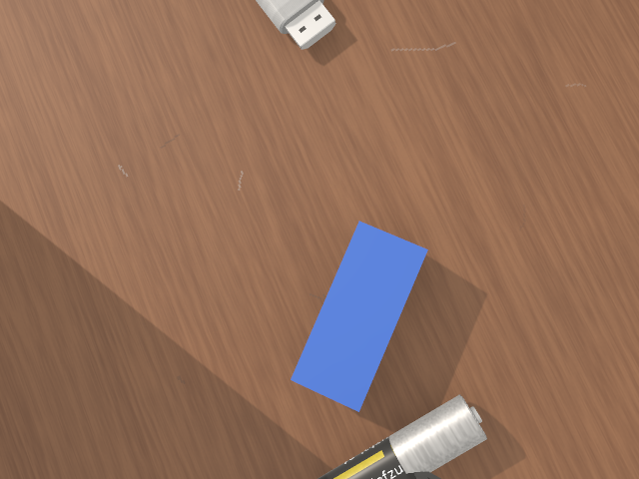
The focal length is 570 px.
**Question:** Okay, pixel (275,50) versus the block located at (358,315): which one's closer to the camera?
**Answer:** The block located at (358,315) is closer.

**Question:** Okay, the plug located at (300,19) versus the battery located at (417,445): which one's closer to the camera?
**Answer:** The battery is closer.

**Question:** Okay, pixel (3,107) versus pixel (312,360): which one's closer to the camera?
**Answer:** Pixel (312,360) is closer.

